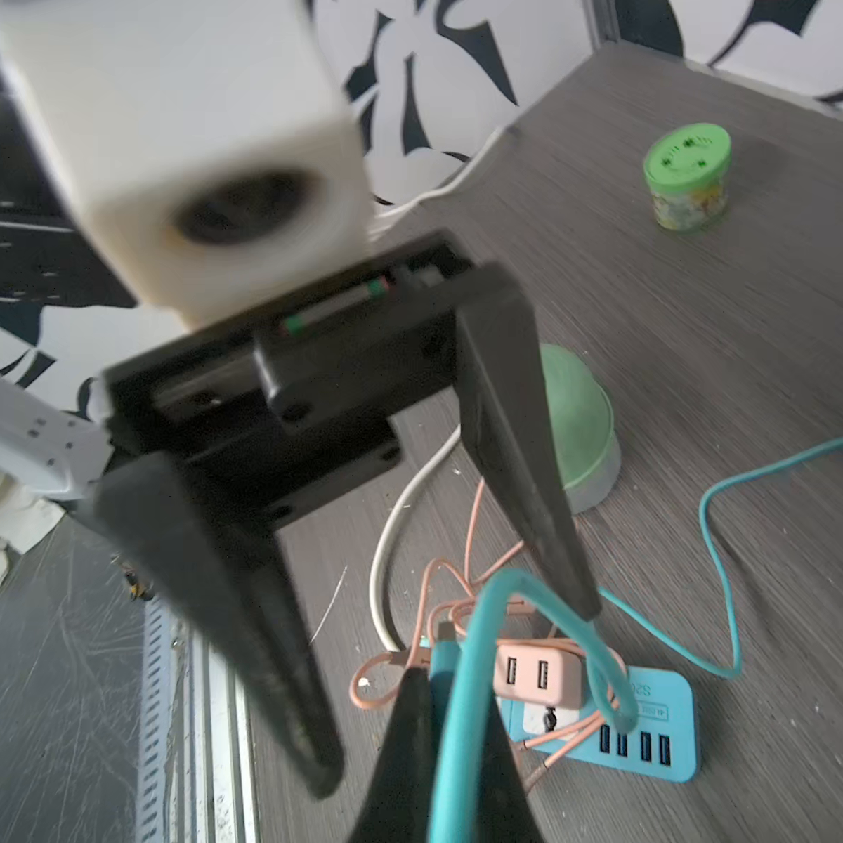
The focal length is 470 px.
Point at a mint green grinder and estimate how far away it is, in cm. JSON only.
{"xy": [579, 402], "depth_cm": 28.1}
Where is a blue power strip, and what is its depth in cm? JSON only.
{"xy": [659, 753], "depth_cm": 24.9}
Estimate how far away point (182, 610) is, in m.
0.102
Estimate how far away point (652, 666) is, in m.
0.294
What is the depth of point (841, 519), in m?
0.286
